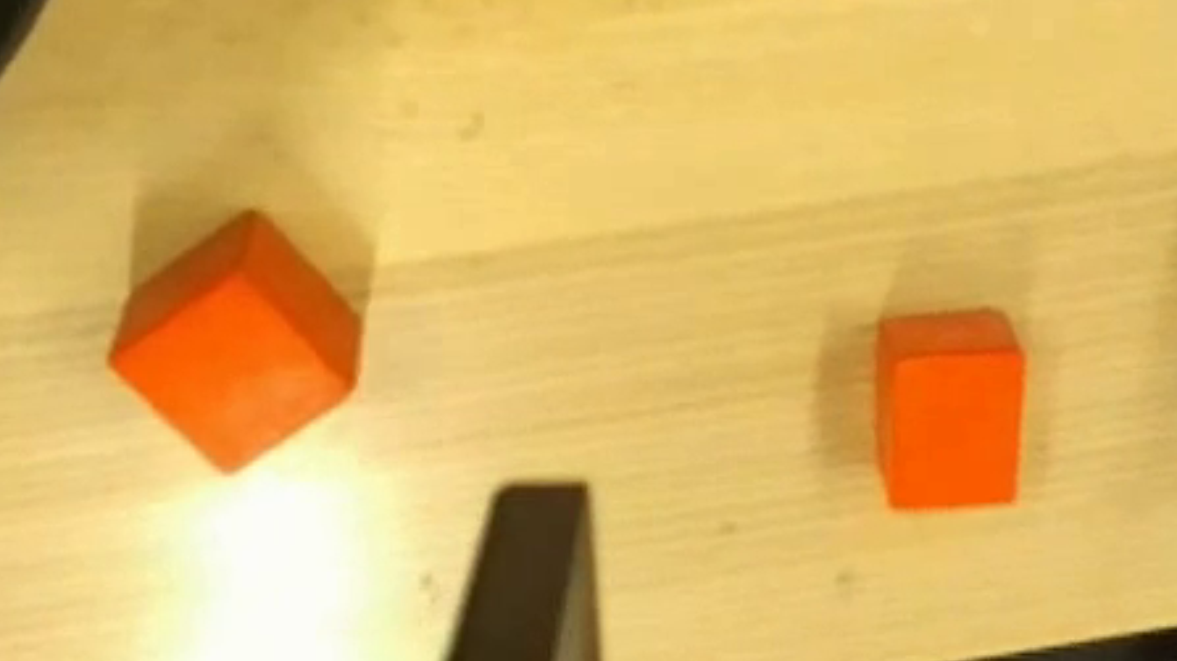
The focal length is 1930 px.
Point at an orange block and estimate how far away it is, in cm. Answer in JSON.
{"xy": [238, 333], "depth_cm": 37.2}
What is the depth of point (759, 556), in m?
0.442
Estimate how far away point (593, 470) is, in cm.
42.6
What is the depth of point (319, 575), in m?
0.432
